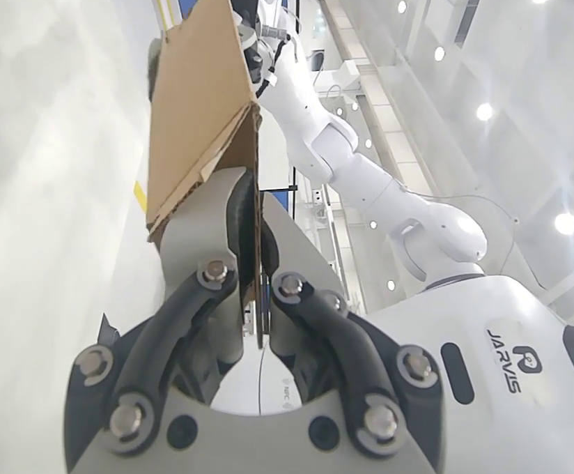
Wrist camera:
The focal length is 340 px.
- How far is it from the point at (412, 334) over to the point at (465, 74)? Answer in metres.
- About 5.1 m, straight-line.
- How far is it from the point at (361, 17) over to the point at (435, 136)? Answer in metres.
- About 2.9 m, straight-line.
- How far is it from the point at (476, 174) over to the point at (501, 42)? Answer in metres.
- About 1.6 m, straight-line.
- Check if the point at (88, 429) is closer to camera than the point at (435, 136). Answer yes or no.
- Yes
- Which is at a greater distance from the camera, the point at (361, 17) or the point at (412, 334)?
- The farther one is the point at (361, 17).
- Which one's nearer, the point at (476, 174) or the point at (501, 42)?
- the point at (501, 42)
